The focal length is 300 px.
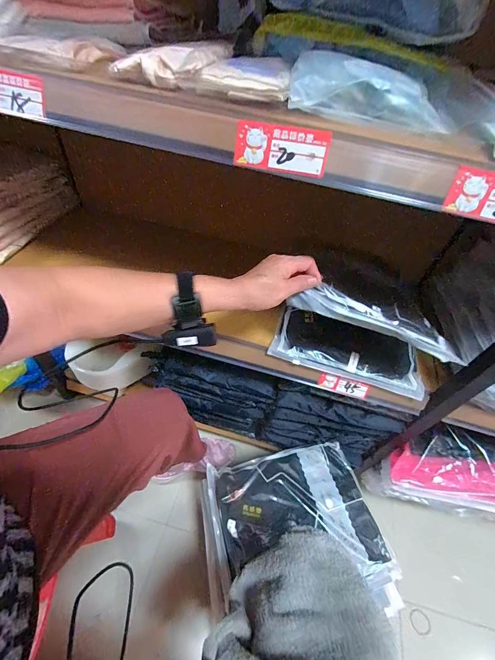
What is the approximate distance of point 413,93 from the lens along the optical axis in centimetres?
28.0

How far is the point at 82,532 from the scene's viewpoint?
0.43 metres

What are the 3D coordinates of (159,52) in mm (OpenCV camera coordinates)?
(-86, -272, 290)

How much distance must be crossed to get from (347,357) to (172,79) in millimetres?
450

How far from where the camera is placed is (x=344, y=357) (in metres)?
0.52

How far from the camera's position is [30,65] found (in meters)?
0.32

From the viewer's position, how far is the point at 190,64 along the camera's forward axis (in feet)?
0.94

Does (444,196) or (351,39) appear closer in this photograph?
(444,196)

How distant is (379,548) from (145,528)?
0.56 m

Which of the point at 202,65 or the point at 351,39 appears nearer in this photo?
the point at 202,65

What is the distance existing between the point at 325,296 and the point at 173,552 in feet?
2.49

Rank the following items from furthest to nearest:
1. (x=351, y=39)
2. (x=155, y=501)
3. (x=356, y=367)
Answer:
(x=155, y=501), (x=356, y=367), (x=351, y=39)

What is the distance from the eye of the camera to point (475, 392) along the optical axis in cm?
46.1

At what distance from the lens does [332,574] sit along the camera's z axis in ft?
1.13

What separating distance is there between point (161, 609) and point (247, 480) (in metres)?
0.39

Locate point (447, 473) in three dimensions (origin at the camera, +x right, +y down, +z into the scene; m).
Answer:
(0.399, 0.287, 0.589)

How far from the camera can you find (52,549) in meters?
0.40

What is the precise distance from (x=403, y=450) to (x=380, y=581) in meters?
0.24

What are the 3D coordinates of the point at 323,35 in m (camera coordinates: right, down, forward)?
(0.088, -0.340, 0.340)

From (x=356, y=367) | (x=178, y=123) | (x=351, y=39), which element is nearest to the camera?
(x=178, y=123)

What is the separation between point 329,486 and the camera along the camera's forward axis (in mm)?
647

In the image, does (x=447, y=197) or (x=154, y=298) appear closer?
(x=447, y=197)

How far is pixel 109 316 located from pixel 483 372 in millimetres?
522
